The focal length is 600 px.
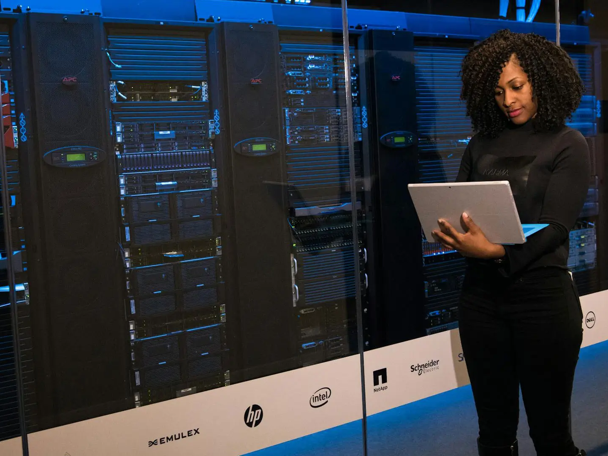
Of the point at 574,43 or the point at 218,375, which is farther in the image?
the point at 574,43

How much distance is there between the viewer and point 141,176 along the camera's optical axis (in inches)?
79.7

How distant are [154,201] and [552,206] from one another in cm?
126

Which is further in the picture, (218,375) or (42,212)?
(218,375)

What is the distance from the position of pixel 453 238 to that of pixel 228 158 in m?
0.98

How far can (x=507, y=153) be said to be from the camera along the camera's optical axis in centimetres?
161

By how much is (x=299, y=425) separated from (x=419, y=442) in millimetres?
530

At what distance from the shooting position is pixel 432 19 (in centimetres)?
268

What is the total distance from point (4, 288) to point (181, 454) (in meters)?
0.77

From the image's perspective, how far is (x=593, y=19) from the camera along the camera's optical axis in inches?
131

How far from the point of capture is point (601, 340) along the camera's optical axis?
3.01 m

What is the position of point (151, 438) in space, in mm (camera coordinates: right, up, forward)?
(-485, -671, 1882)

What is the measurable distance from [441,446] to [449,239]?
1.19m

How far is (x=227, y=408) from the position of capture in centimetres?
202

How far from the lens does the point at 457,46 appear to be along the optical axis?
2773 mm

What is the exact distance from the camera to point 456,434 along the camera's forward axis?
7.95 feet

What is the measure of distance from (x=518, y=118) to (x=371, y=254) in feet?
3.56

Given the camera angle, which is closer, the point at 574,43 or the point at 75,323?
the point at 75,323

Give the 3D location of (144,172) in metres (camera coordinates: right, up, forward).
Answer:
(-0.55, 0.19, 2.03)

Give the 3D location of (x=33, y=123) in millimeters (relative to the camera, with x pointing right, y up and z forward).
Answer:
(-840, 324, 1823)

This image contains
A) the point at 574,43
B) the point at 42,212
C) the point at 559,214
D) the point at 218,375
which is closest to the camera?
the point at 559,214

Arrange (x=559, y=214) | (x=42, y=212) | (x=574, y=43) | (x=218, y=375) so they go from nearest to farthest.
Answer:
(x=559, y=214)
(x=42, y=212)
(x=218, y=375)
(x=574, y=43)

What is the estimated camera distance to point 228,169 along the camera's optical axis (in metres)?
2.17
